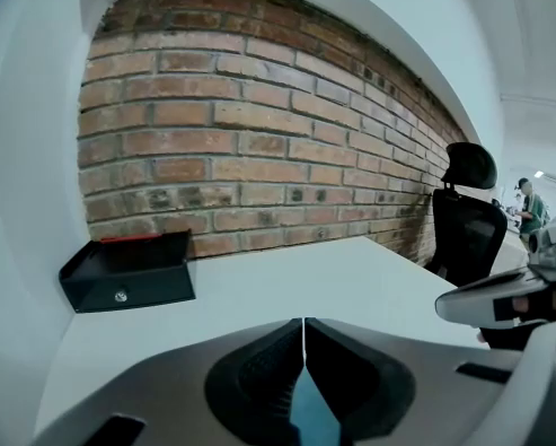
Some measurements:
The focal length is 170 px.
Tell which is farther away: the spot at pixel (369, 346) or the spot at pixel (409, 302). Return JSON.
Answer: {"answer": "spot at pixel (409, 302)"}
Tell which is farther away: the spot at pixel (427, 247) or the spot at pixel (190, 209). Return JSON.
Answer: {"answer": "spot at pixel (427, 247)"}
Tell which is farther away: the spot at pixel (294, 337) or the spot at pixel (432, 283). Return JSON.
Answer: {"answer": "spot at pixel (432, 283)"}
What's the depth of the spot at pixel (369, 92) in this frame, in mm? Return JSON.
Answer: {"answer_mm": 429}
Calculate the distance from the spot at pixel (409, 302) to the spot at pixel (190, 209). Use mm. Return JSON.
Answer: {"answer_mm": 501}
